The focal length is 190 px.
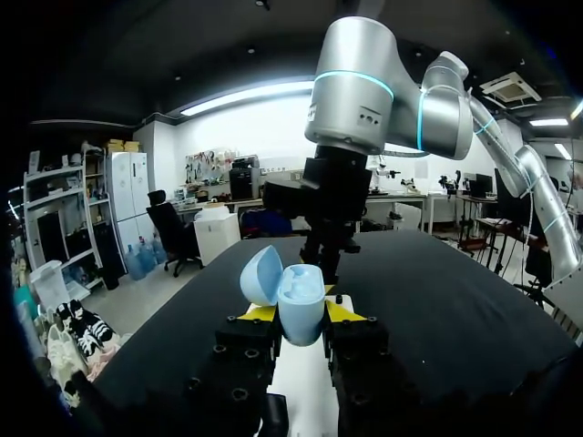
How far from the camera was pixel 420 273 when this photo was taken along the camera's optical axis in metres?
0.345

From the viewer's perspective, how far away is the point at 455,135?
15.8 centimetres

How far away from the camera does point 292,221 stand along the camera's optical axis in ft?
10.423

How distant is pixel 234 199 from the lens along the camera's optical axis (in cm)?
266.8

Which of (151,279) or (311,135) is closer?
(311,135)

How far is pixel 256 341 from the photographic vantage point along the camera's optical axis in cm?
7.1

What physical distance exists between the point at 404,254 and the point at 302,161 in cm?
277.3

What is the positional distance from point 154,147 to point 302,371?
3913 mm

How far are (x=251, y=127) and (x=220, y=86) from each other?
0.981 m

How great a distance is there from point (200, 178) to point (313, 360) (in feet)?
11.969

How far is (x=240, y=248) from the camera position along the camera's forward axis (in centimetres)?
58.6

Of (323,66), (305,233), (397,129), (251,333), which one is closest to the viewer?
(251,333)

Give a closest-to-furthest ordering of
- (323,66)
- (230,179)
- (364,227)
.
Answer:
(323,66), (230,179), (364,227)

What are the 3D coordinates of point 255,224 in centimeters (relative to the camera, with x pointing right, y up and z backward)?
(-74.2, 7.3, -282.6)

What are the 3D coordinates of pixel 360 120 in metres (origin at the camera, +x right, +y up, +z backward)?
(0.054, 0.107, -0.162)

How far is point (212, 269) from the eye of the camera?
44.3 centimetres

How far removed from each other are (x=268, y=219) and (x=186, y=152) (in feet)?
7.378

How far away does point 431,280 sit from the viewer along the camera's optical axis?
309 mm

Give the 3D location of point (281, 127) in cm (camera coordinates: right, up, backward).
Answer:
(-39.8, 170.3, -286.4)

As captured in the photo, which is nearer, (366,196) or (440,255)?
(366,196)

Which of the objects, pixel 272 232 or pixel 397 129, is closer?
pixel 397 129

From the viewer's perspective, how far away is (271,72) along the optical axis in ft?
7.218

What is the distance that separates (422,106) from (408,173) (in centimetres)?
303.3
